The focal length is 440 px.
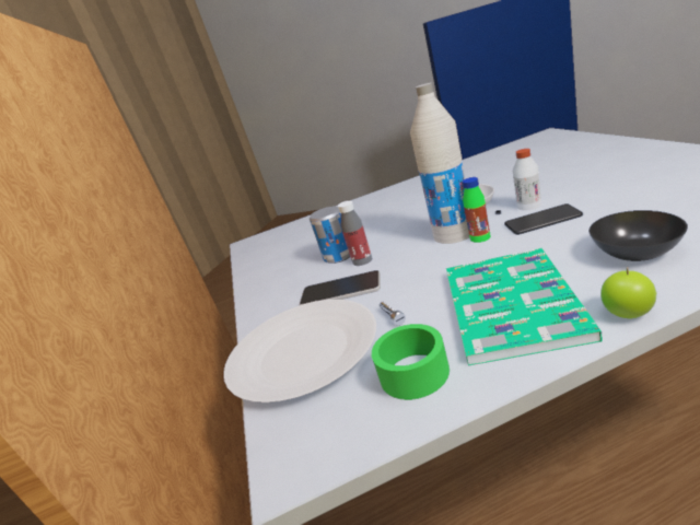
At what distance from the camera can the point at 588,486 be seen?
1.299 metres

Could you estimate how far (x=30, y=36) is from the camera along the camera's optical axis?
744mm

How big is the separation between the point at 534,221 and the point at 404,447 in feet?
1.872

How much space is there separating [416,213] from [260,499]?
78.2 cm

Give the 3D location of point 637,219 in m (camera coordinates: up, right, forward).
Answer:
(0.073, 0.484, 0.720)

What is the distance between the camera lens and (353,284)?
85.5cm

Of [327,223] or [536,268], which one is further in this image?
[327,223]

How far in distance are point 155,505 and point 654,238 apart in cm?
81.0

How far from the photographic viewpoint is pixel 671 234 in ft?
2.201

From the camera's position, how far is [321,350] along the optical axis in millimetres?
700

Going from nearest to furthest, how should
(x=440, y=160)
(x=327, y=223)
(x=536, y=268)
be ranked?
(x=536, y=268) → (x=440, y=160) → (x=327, y=223)

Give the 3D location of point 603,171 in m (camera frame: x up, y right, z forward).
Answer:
(0.217, 0.602, 1.020)

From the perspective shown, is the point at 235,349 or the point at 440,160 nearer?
the point at 235,349

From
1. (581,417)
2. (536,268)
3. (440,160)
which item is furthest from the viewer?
(581,417)

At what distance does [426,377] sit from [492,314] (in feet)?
0.521

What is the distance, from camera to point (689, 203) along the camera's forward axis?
0.774 m

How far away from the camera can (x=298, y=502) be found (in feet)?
1.550

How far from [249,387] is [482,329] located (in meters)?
0.344

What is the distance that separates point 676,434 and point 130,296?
1598 mm

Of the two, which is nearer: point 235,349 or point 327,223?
point 235,349

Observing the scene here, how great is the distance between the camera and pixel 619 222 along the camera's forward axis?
2.398 ft

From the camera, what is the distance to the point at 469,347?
58.2 centimetres

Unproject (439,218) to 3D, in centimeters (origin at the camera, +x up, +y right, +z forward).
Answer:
(9.0, 18.2, 89.4)
